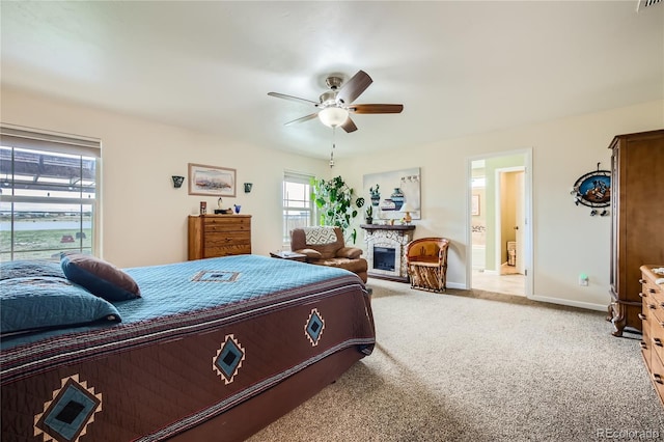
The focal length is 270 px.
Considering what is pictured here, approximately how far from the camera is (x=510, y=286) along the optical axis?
4629mm

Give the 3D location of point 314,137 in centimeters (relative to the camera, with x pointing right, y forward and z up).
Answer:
(-28, 445, 136)

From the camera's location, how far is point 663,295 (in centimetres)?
169

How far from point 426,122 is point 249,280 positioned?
322 cm

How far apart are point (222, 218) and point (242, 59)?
237 centimetres

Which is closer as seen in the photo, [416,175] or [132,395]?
[132,395]

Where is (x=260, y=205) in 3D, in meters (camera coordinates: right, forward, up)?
(-1.32, 5.07, 0.28)

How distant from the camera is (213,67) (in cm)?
240

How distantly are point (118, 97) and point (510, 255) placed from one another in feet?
24.5

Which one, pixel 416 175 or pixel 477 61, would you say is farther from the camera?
pixel 416 175

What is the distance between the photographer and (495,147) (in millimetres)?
4164

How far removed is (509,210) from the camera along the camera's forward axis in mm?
6336

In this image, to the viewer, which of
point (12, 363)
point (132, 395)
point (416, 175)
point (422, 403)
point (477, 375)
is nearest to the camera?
point (12, 363)

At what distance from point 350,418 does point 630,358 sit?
2.35 meters

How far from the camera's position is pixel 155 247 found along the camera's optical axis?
12.4 ft

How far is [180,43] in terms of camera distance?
2064 millimetres

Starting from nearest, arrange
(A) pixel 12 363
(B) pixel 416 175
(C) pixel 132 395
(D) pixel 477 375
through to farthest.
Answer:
1. (A) pixel 12 363
2. (C) pixel 132 395
3. (D) pixel 477 375
4. (B) pixel 416 175

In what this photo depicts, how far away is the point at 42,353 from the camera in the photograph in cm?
88

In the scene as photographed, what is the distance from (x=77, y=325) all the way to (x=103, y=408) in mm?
309

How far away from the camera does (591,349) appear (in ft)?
7.74

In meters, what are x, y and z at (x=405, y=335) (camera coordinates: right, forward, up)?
(0.71, 2.67, -1.12)

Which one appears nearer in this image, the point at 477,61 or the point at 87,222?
the point at 477,61

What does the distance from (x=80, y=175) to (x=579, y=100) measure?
585 centimetres
